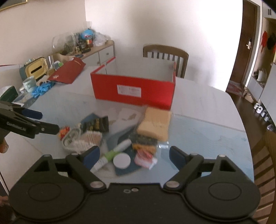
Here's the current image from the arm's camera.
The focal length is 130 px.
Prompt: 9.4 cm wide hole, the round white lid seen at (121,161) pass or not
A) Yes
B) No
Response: A

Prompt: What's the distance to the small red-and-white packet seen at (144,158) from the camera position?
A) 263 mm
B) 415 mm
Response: A

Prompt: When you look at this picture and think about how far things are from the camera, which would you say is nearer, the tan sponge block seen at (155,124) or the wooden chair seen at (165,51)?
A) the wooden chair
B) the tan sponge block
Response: B

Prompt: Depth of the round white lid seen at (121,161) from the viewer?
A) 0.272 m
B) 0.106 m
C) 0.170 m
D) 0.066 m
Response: A

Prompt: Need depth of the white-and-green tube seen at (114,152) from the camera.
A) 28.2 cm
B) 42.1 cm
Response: A

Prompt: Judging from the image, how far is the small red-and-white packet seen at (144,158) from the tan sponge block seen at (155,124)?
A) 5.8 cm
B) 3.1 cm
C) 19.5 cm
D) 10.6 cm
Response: D

